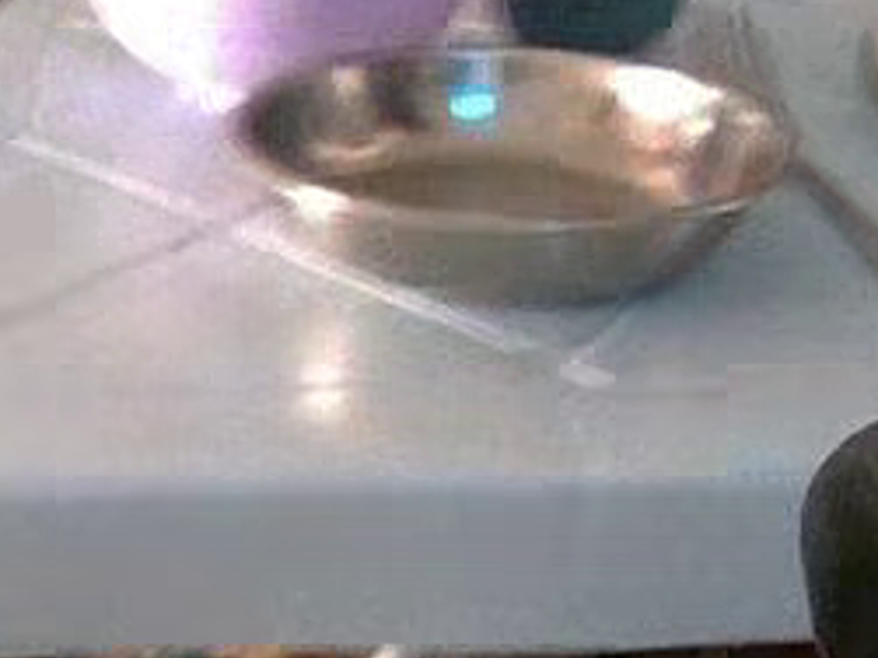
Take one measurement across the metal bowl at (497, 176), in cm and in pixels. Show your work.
Real size ≈ 12.6 cm
Endpoints: (267, 176), (781, 176)
Size in the image = 781 − 267 = 514 px
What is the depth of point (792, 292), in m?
0.346
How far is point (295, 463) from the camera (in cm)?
28.1
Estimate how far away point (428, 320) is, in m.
0.334
